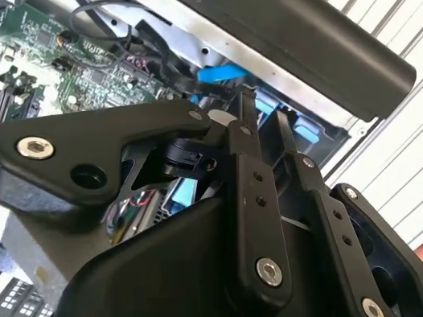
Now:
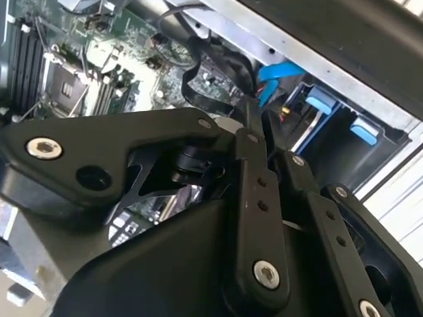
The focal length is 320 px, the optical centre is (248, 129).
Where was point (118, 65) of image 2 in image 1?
[14, 67]
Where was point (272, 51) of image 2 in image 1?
[205, 51]
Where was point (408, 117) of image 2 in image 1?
[347, 115]
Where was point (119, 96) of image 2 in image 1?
[19, 103]
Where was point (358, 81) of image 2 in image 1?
[302, 83]
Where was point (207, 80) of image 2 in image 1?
[129, 82]
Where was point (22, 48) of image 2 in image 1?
out of view
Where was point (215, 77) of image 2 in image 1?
[138, 79]
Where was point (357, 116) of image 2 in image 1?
[298, 116]
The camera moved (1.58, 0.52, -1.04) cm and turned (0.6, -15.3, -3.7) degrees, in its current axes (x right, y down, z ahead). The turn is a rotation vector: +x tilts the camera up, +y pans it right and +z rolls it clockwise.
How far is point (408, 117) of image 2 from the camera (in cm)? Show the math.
In image 1: (347, 115)
Lens distortion: small
Without the rotation = (347, 115) rotated by (-0.6, 15.3, 3.7) degrees = (452, 127)
Shift in x = 452 - 408 = 44 px
Pixels from centre = 452 - 248 = 204 px
Depth = (focal length * move right - pixels from centre * move ahead) / shift = (320 * 1.58 - 204 * (-1.04)) / 44 = (505.6 - (-212.16)) / 44 = 717.76 / 44 = 16.3 cm
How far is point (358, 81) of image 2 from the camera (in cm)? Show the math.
In image 1: (302, 83)
Lens distortion: small
Without the rotation = (302, 83) rotated by (-0.6, 15.3, 3.7) degrees = (399, 89)
Shift in x = 399 - 358 = 41 px
Pixels from centre = 399 - 248 = 151 px
Depth = (focal length * move right - pixels from centre * move ahead) / shift = (320 * 1.58 - 151 * (-1.04)) / 41 = (505.6 - (-157.04)) / 41 = 662.64 / 41 = 16.2 cm
